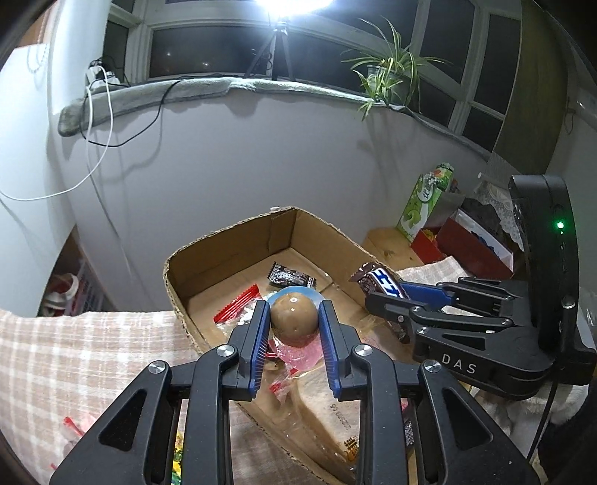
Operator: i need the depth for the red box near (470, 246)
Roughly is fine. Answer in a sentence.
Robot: The red box near (470, 246) sits 58 cm from the camera.
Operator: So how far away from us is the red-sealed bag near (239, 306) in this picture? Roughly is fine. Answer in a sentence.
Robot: From the lens, the red-sealed bag near (239, 306) is about 19 cm away.
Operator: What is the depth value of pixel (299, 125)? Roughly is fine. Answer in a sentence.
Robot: Measured from the camera, pixel (299, 125) is 49 cm away.
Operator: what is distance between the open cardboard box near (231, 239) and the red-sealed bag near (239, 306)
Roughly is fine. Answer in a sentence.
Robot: The direct distance between the open cardboard box near (231, 239) and the red-sealed bag near (239, 306) works out to 7 cm.
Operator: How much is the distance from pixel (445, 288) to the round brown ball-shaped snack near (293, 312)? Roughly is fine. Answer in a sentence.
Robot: Taking depth into account, pixel (445, 288) and the round brown ball-shaped snack near (293, 312) are 13 cm apart.
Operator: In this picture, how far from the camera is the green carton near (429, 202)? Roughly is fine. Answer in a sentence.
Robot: The distance from the camera to the green carton near (429, 202) is 69 cm.
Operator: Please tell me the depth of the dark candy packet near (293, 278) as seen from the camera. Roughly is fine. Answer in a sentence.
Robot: The picture puts the dark candy packet near (293, 278) at a depth of 24 cm.
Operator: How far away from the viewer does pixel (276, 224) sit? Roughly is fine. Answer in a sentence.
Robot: The estimated depth of pixel (276, 224) from the camera is 26 cm.
